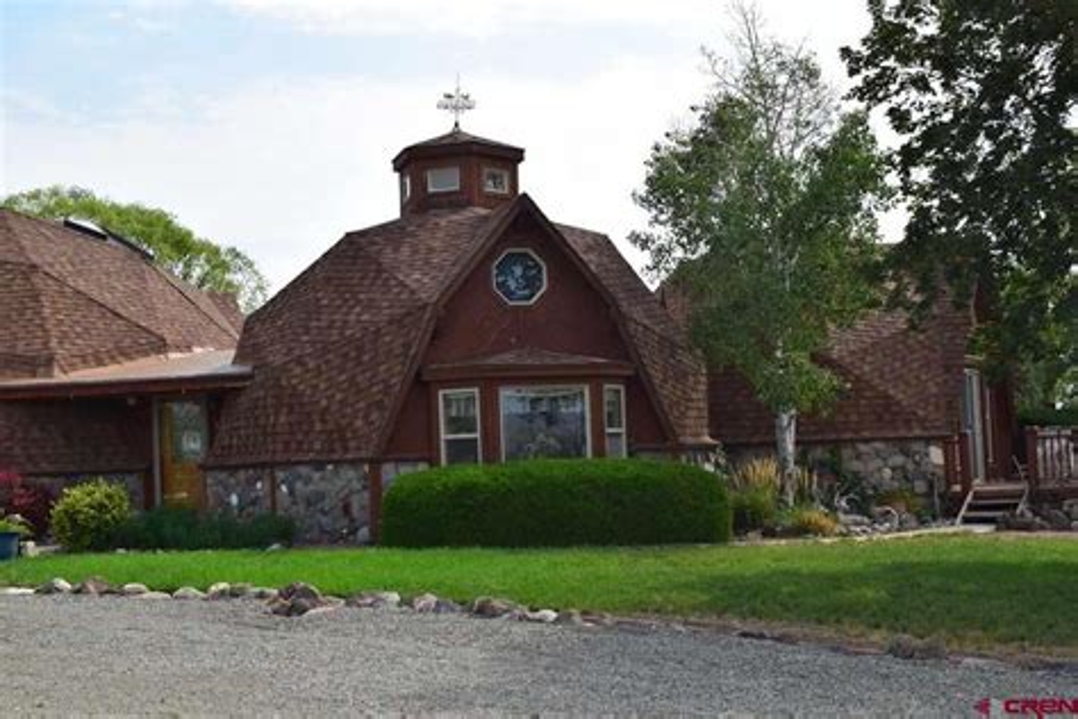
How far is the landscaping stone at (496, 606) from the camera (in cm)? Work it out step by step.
Opposite edges: (471, 607), (516, 607)
Physical size ≈ 36.8 cm
Apparent size = 516 − 471 = 45 px
Focal length ≈ 1410 px
Depth = focal length × physical size ÷ apparent size = 1410 × 36.8 ÷ 45 = 1153.1 cm
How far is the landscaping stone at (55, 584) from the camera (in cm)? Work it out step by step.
Opposite edges: (35, 589), (74, 587)
Physical size ≈ 38.4 cm
Apparent size = √((74 − 35)² + (589 − 587)²) = 39 px
Depth = focal length × physical size ÷ apparent size = 1410 × 38.4 ÷ 39 = 1388.3 cm
